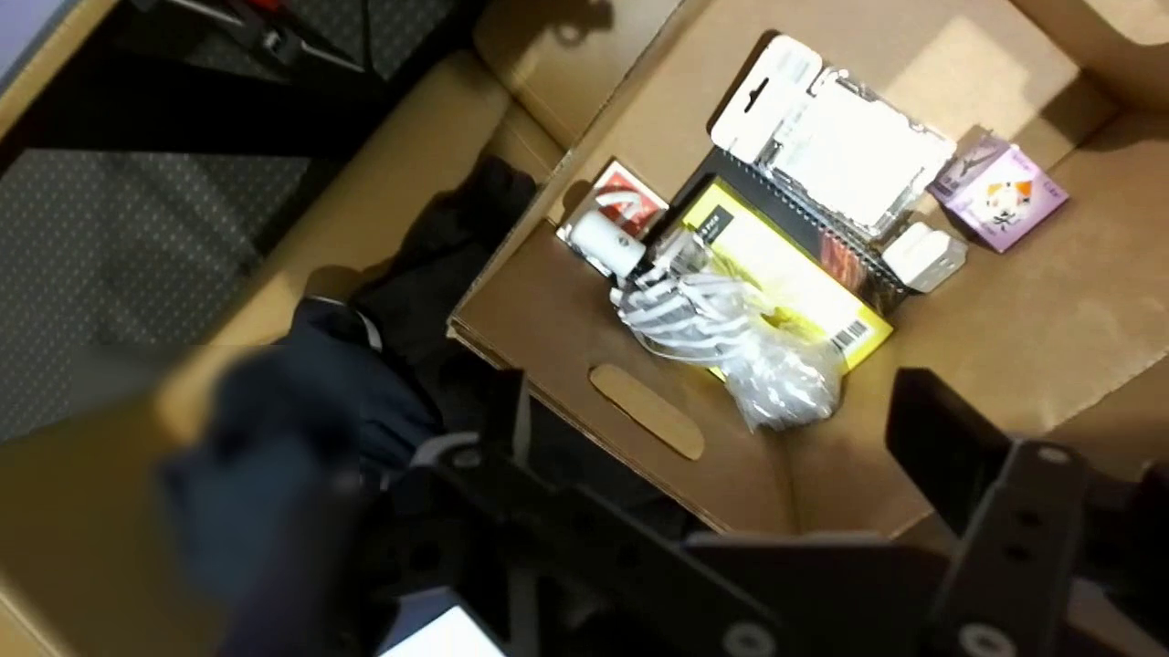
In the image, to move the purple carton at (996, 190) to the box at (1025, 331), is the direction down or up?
down

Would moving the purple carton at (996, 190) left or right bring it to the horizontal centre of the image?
left

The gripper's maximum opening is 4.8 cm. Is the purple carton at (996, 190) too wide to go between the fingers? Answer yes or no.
yes

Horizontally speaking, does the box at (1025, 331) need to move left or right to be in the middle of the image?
left

